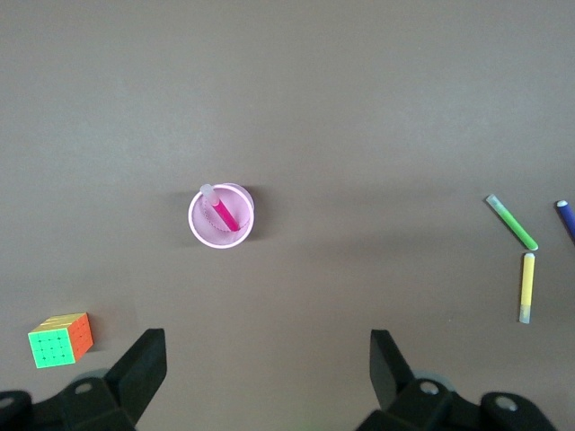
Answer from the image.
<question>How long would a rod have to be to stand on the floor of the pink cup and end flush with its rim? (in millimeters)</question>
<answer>89 millimeters.</answer>
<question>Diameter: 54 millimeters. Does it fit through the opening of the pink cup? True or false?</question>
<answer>True.</answer>
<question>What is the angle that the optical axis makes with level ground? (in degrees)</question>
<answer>82 degrees.</answer>
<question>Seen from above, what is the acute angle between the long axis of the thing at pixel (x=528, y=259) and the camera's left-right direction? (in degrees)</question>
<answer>88 degrees.</answer>
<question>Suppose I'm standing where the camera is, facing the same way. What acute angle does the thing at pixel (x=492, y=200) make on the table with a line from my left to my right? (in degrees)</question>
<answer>46 degrees.</answer>
